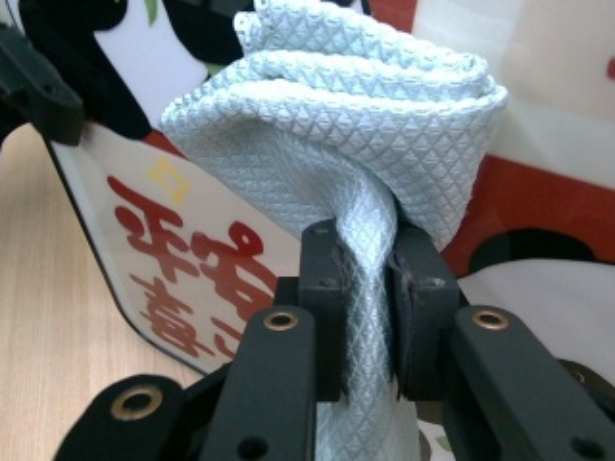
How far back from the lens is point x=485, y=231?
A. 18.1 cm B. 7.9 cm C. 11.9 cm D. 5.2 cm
B

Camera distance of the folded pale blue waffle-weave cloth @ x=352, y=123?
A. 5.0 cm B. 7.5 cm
B

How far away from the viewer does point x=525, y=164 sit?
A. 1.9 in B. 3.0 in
B

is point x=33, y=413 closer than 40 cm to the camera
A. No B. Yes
B

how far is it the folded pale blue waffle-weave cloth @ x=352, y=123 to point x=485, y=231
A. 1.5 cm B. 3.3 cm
B

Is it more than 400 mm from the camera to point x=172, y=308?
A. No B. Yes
A

